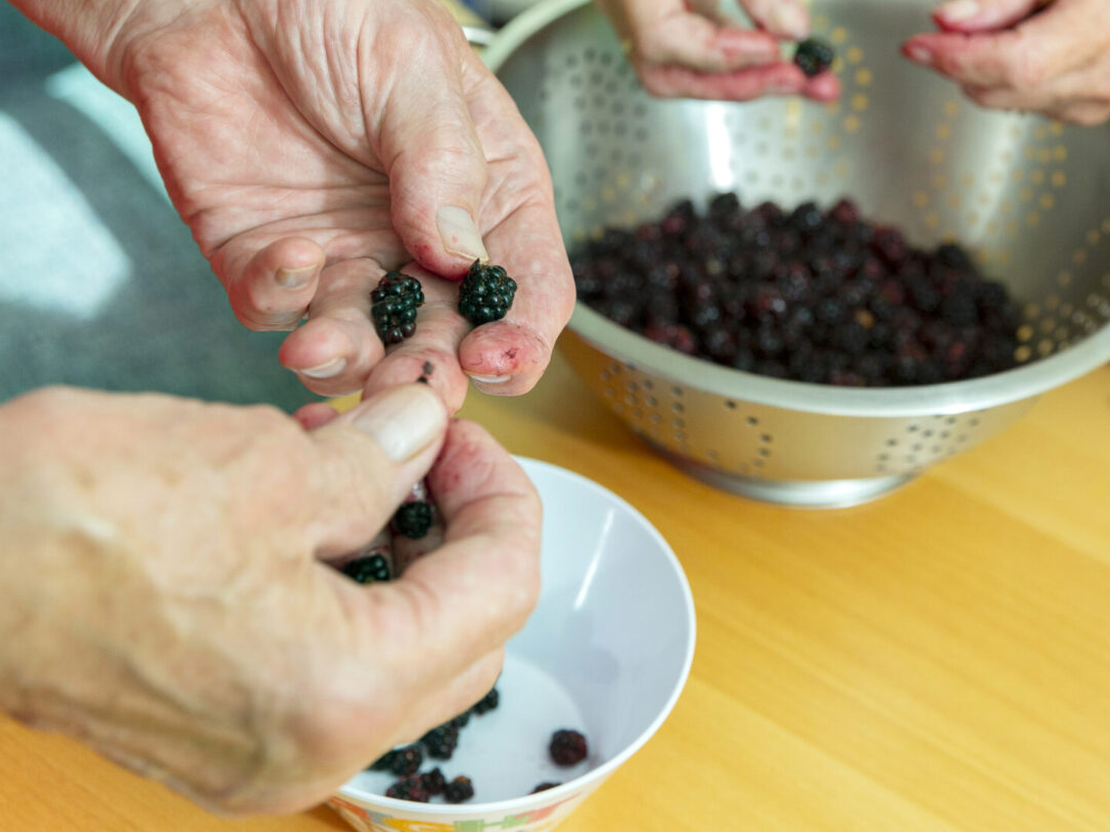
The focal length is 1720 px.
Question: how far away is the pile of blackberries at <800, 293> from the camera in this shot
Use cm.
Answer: 64.1 centimetres.

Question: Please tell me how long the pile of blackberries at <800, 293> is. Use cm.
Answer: 16.6 centimetres.

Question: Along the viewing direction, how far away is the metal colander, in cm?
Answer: 73.8 centimetres.

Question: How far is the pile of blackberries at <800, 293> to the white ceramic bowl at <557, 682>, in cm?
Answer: 17.8 centimetres.

